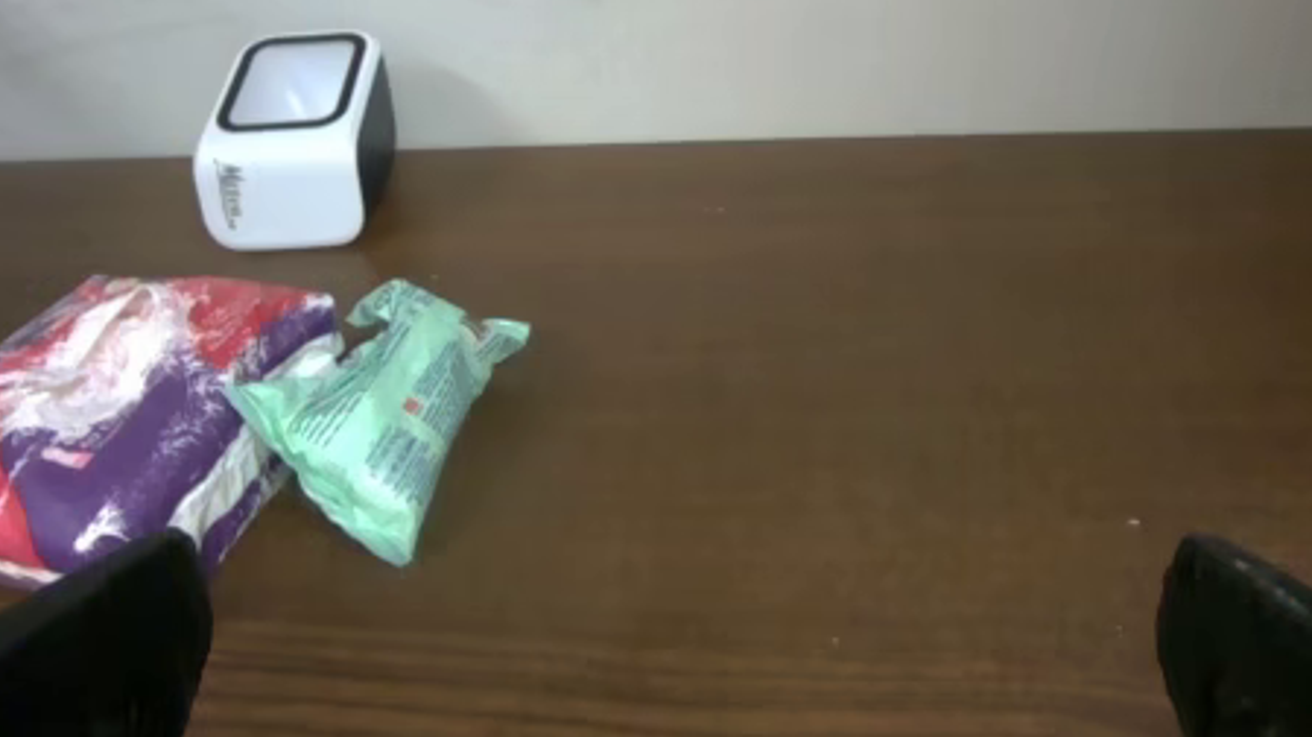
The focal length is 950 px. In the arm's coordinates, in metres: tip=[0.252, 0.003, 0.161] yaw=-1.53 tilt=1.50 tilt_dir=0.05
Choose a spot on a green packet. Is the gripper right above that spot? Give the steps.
Green packet: pixel (360, 425)
Spot straight below the gripper: below the picture
Gap right in the picture ≈ -0.118 m
Gap up in the picture ≈ 0.192 m
Picture right, in the arm's axes = (cos(yaw), sin(yaw)) = (cos(-1.53), sin(-1.53)) = (0.041, -0.999)
Picture up, in the arm's axes = (-sin(yaw), cos(yaw)) = (0.999, 0.041)
Move = gap right × picture right + gap up × picture up = -0.118 × (0.041, -0.999) + 0.192 × (0.999, 0.041) = (0.187, 0.126) m
Target = tip + move = (0.252, 0.003) + (0.187, 0.126) = (0.439, 0.129) m
Distance to move = √(0.187² + 0.126²) = 0.225 m
Lined up (within 0.02 m)? 0.225 ≥ 0.02, so no
